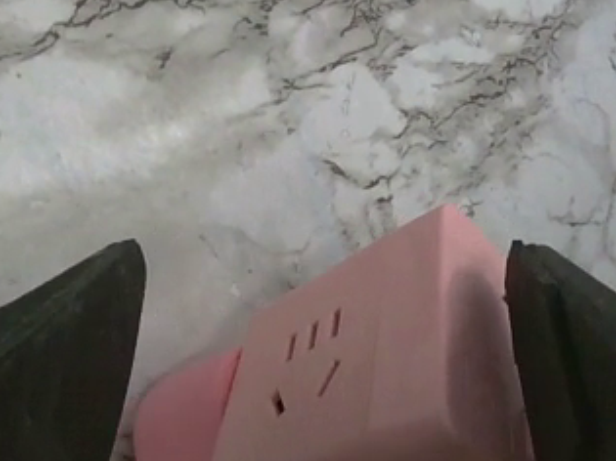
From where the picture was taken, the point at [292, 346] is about 0.165 m away.
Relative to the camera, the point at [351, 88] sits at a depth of 0.251 m.
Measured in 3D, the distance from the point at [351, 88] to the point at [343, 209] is 0.041 m.
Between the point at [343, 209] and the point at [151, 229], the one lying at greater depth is the point at [343, 209].
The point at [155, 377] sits 0.201 m from the camera.
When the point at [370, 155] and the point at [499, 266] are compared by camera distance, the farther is the point at [370, 155].
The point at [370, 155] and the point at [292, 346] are 0.103 m apart.
